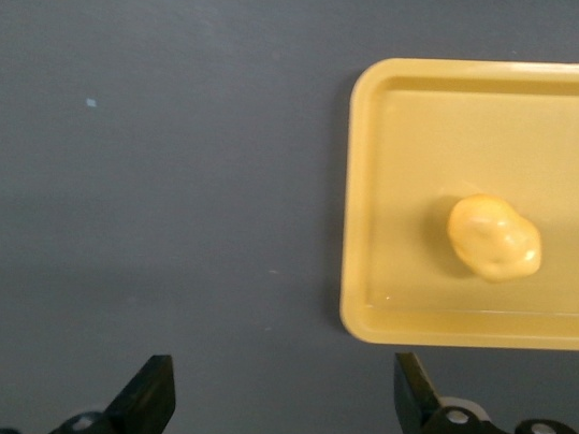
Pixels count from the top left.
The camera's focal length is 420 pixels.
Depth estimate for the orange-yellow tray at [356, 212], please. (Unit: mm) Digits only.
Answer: 375
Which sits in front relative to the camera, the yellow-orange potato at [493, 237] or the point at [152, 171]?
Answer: yellow-orange potato at [493, 237]
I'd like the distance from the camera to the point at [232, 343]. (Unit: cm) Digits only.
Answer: 44.8
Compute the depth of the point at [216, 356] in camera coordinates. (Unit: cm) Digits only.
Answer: 45.3
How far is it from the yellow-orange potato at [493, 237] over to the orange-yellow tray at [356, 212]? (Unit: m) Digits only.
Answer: 0.119
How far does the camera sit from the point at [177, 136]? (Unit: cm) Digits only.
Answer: 39.9
